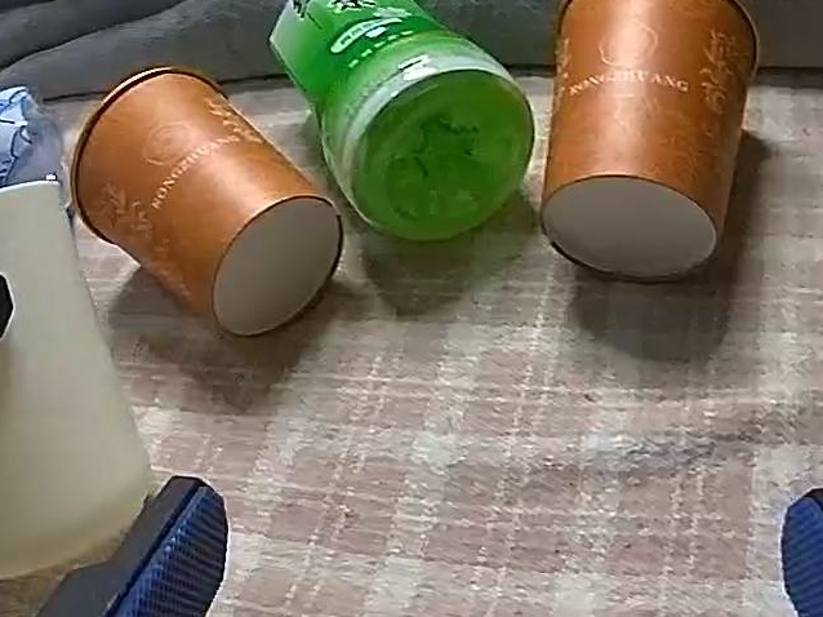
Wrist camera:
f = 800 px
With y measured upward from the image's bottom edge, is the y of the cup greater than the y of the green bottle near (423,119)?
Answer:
No
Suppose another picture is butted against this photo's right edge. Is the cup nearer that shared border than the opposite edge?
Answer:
No
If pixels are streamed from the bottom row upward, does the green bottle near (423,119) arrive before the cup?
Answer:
No
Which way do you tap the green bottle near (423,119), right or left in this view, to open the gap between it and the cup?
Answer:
Right
